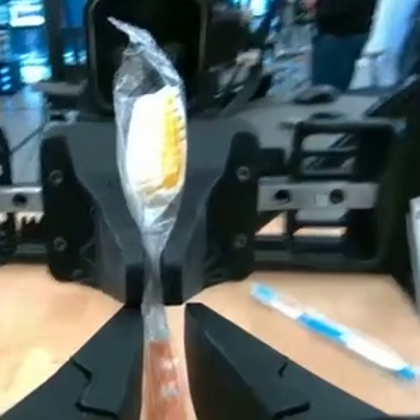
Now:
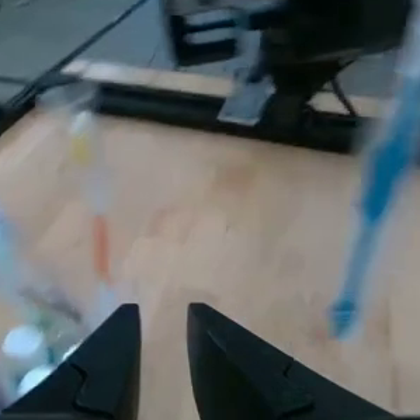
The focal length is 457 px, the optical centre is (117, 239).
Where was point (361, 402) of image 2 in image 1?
on the gripper
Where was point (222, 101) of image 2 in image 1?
hidden
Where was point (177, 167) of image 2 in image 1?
[10, 306]
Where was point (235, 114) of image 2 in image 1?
hidden
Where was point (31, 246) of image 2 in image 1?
out of view
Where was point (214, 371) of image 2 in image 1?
on the gripper
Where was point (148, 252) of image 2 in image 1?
out of view
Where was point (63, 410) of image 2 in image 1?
on the gripper
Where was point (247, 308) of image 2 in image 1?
out of view
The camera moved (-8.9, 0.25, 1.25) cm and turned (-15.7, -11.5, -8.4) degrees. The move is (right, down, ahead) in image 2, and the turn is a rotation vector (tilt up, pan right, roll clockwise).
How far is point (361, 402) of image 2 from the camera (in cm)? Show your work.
Same point in image 1: it moves with the camera, so can't triangulate
Depth by eye ≈ 6.2 cm
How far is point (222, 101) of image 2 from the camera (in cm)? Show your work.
Same point in image 1: hidden, so can't triangulate
Depth by eye ≈ 64.5 cm
